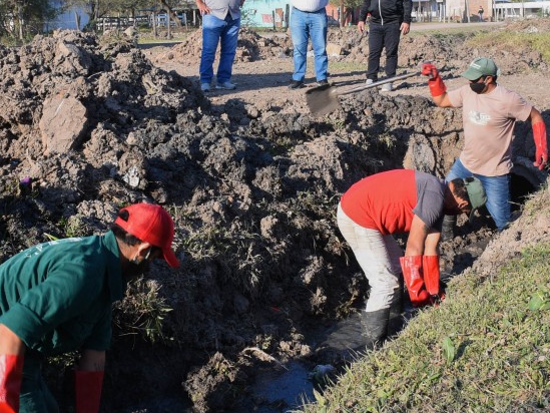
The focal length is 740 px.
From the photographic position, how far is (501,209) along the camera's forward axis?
22.4 ft

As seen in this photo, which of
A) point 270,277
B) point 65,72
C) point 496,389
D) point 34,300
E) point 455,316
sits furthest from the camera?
point 65,72

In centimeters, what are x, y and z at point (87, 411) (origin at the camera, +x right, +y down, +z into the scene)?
(-89, 97, 352)

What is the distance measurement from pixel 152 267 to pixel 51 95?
8.45ft

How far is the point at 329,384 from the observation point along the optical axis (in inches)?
185

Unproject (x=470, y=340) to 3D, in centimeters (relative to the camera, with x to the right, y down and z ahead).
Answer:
(104, 71, 410)

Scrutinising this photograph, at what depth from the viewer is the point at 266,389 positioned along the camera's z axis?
4.99 meters

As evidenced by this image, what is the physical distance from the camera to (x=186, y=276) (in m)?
5.25

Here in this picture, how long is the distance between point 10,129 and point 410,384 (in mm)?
4618

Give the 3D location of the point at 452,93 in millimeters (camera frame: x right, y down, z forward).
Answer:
(1581, -1012, 6685)

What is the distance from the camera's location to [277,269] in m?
6.08

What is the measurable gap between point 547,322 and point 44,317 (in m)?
2.69

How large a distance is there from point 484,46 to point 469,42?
42.6 inches

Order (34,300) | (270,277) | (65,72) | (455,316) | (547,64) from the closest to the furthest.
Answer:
(34,300) < (455,316) < (270,277) < (65,72) < (547,64)

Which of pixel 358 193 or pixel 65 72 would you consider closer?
pixel 358 193

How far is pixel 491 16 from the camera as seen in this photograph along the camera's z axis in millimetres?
57223

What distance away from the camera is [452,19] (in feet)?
186

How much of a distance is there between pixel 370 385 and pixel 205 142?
334 centimetres

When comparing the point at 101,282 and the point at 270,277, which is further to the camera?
the point at 270,277

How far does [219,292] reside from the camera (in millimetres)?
5511

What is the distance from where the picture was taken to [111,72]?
24.1 ft

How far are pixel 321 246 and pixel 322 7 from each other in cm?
386

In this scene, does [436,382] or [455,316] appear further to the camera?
[455,316]
